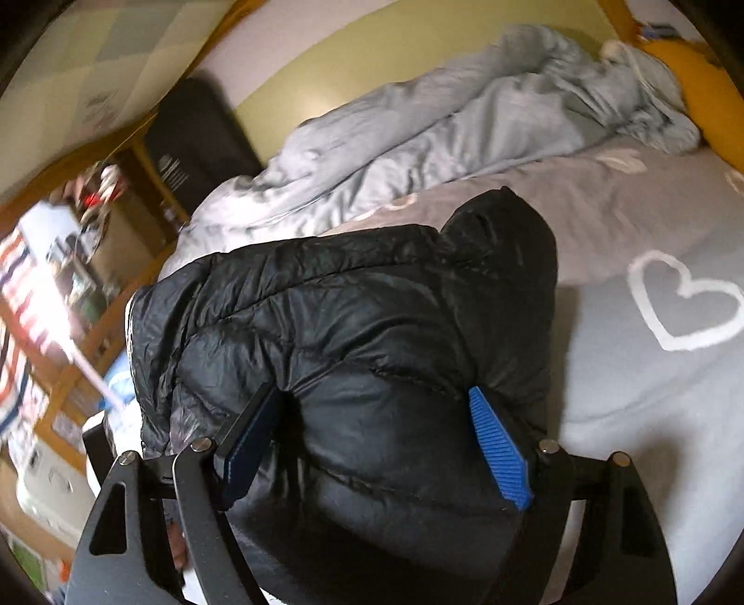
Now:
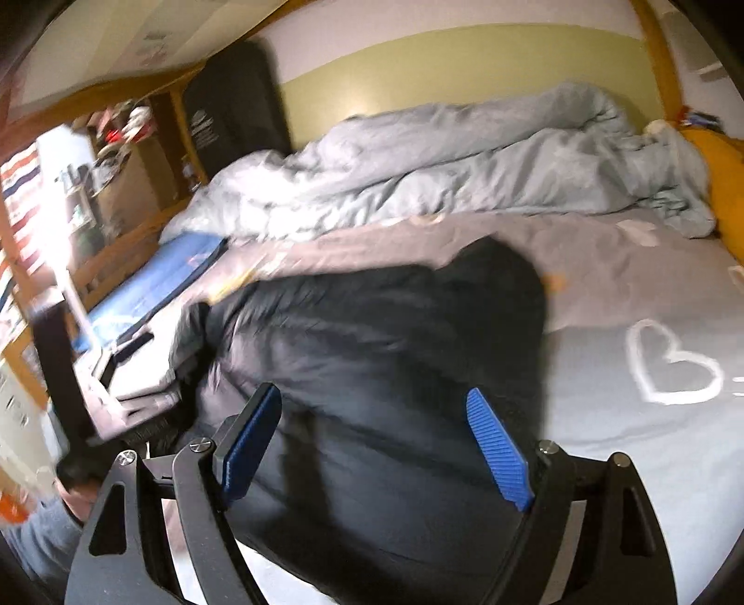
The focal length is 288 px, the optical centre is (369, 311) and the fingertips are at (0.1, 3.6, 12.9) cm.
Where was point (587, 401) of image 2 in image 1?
[599, 363]
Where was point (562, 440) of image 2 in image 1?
[576, 420]
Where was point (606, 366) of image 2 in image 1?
[613, 318]
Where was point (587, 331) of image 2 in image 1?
[584, 281]
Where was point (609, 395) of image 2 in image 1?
[622, 352]
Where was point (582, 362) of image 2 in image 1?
[584, 319]
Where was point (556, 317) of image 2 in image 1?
[559, 270]
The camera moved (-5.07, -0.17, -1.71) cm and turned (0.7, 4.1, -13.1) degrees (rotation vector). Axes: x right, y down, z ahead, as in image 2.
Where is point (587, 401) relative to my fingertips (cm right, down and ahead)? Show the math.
Match in image 1: (599, 363)
Lens distortion: too large to triangulate
Depth ≈ 19.0 cm
Right of the camera ≈ 19.1 cm
Down from the camera ≈ 7.9 cm
From the fingertips = (right, down, depth) - fingertips = (19.1, 7.9, 19.0) - (0.1, 3.6, 12.9) = (19.0, 4.3, 6.1) cm
Would the fingertips close on that exact spot? no
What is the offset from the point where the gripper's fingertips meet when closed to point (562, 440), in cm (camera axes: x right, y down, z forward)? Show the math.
Match in image 1: (576, 420)
Lens distortion: too large to triangulate
Depth ≈ 17.5 cm
Right of the camera ≈ 15.5 cm
Down from the camera ≈ 10.3 cm
From the fingertips = (right, down, depth) - fingertips = (15.5, 10.3, 17.5) - (0.1, 3.6, 12.9) = (15.4, 6.7, 4.6) cm
Would the fingertips close on that exact spot? no
